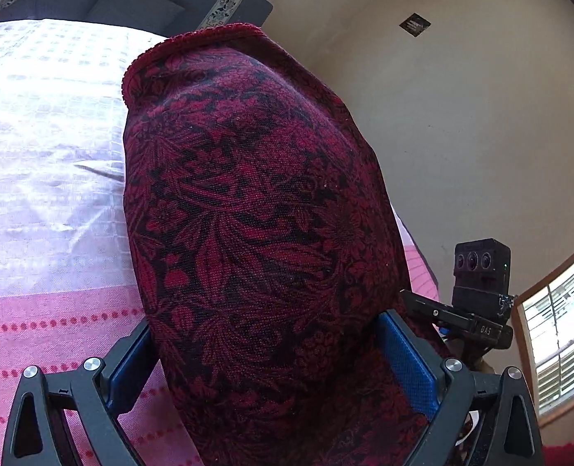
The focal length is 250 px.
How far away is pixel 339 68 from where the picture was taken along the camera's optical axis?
1554 millimetres

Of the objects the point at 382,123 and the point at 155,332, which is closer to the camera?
the point at 155,332

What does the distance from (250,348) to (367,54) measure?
6.495 feet

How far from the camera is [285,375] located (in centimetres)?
7.7

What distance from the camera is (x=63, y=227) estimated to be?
0.09 metres

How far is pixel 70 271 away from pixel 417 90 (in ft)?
5.92

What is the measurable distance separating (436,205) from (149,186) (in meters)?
1.61

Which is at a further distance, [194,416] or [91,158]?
[91,158]

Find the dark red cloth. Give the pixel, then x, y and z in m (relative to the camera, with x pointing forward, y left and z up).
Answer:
(255, 222), at (0.084, 0.011, 0.003)

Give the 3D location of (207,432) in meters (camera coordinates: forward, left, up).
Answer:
(0.068, 0.028, -0.074)

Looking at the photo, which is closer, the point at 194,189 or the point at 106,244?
the point at 194,189

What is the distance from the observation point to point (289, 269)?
84 millimetres

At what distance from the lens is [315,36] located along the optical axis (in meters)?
1.43

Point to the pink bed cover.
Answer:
(37, 329)

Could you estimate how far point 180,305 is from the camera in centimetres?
7.5

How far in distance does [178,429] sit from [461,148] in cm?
169.1

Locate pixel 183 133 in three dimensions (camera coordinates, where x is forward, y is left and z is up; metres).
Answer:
(0.085, 0.039, 0.038)

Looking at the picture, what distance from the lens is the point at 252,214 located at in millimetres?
85

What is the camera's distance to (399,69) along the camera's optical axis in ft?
4.35
